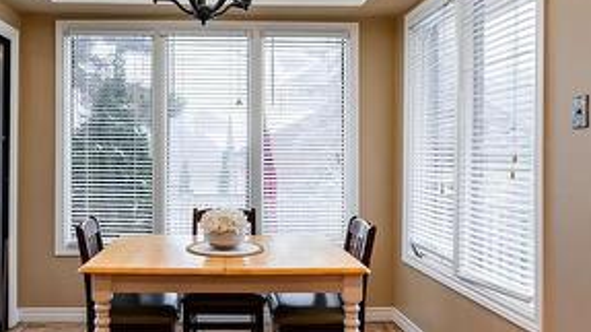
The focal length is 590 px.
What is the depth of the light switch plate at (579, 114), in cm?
228.3
